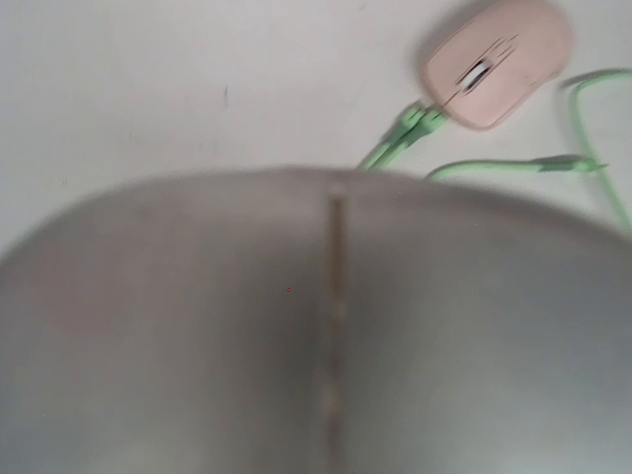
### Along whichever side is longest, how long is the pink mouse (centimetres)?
9.4 cm

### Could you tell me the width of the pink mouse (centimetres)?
5.4 cm

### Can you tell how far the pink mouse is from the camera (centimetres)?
24.8 cm

